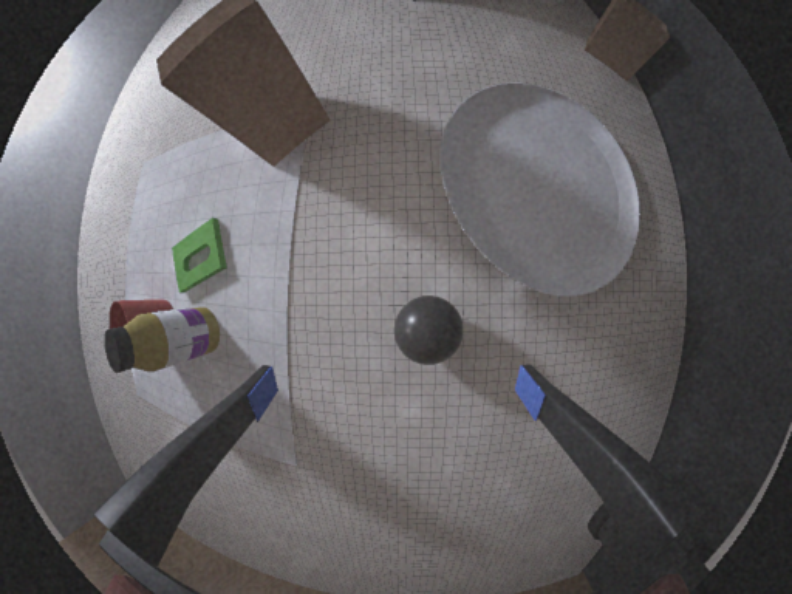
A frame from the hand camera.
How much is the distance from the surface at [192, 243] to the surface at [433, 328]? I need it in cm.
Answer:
22.3
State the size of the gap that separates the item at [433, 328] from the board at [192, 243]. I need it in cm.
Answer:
15.2
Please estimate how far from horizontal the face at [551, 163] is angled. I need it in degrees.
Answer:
0
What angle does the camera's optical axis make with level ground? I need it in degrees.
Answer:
84
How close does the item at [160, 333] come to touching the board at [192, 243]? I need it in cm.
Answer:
2.1
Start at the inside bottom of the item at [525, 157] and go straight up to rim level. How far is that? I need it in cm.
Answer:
1.1
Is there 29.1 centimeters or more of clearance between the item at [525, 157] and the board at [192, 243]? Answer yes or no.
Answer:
No.
